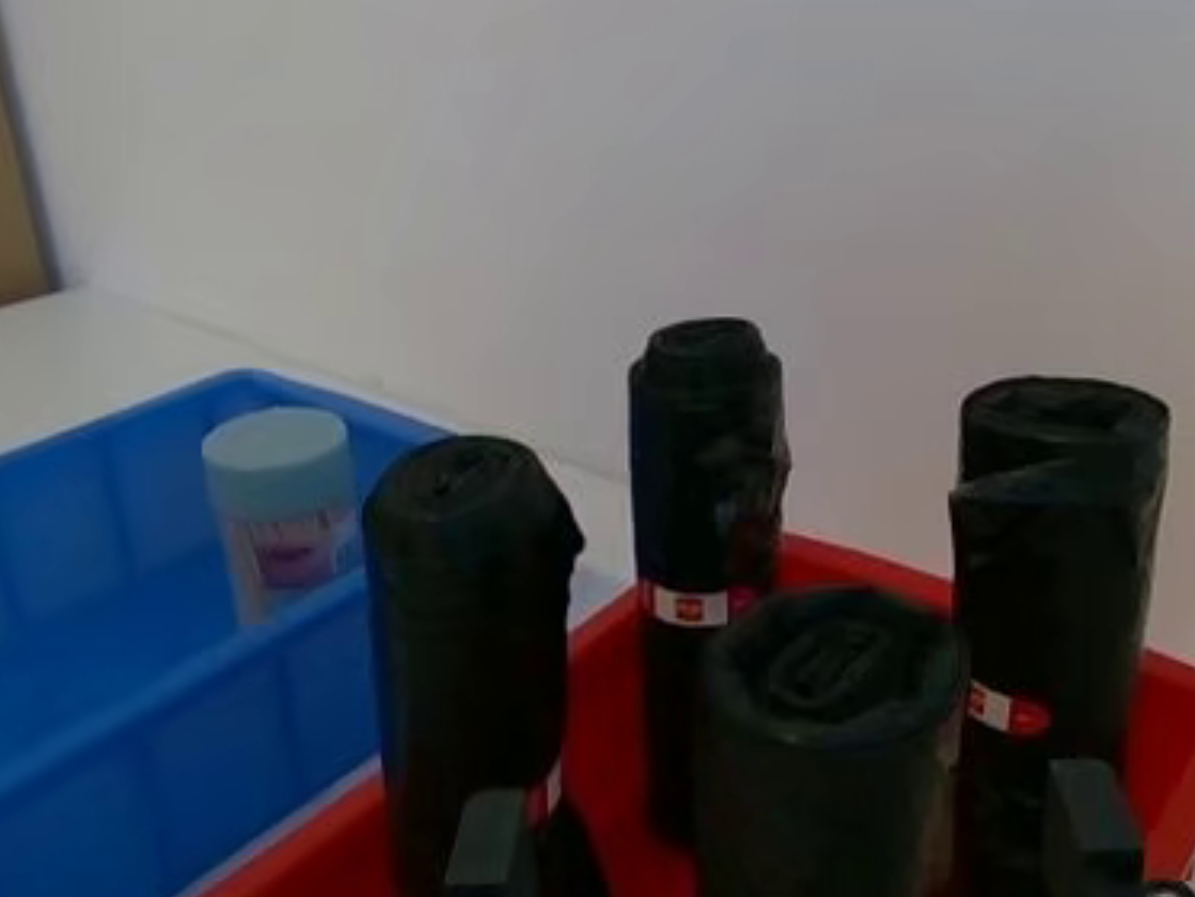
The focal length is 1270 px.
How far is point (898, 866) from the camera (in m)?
0.198
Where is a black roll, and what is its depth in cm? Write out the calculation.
Location: (834, 690)
Edge pixels: (700, 832), (946, 832)
Apparent size = 946 − 700 = 246 px
Real size ≈ 4.0 cm
Distance = focal length × real size / apparent size = 1270 × 4.0 / 246 = 20.7 cm
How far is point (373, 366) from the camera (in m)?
0.679
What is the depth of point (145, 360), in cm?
71.1
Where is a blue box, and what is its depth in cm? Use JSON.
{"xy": [14, 722], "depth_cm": 42.8}
